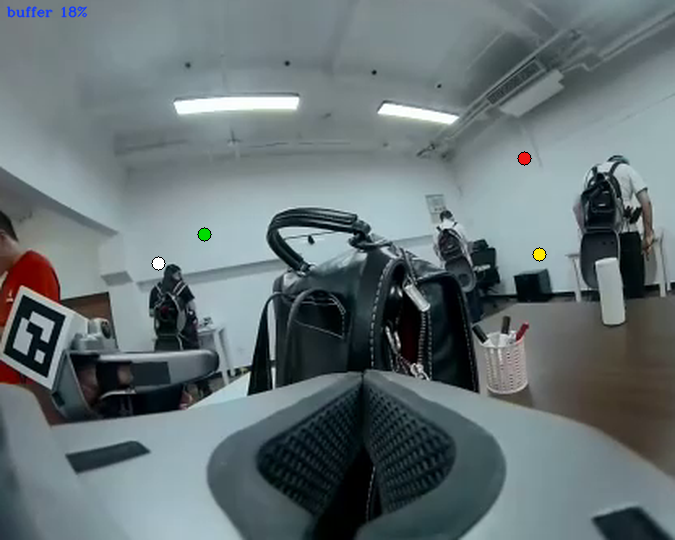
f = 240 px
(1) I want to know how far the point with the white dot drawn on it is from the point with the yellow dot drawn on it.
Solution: 5.71 metres
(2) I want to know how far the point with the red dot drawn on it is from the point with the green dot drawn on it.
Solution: 5.06 metres
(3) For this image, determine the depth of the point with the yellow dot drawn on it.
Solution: 3.09 metres
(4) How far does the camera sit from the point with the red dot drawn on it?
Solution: 2.99 metres
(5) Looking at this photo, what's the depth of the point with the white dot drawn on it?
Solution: 3.15 metres
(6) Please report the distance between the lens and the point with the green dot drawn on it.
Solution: 3.33 metres
